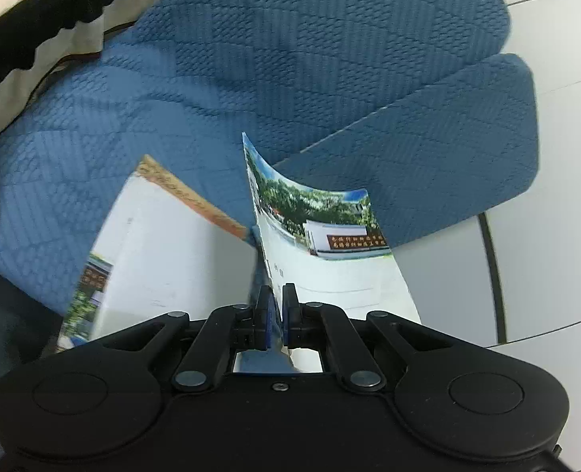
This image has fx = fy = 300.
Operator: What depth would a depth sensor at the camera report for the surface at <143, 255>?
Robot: Approx. 27.7 centimeters
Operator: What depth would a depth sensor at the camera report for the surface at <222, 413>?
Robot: Approx. 5.0 centimeters
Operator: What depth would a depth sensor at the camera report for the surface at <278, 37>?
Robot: Approx. 36.4 centimeters
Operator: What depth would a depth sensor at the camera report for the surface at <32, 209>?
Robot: Approx. 21.5 centimeters
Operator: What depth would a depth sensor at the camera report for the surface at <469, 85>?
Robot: Approx. 35.5 centimeters
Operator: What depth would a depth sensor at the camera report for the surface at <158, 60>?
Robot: Approx. 37.4 centimeters
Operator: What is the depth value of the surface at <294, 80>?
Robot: Approx. 41.6 centimeters
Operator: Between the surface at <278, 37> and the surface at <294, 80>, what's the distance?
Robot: Approx. 7.5 centimeters
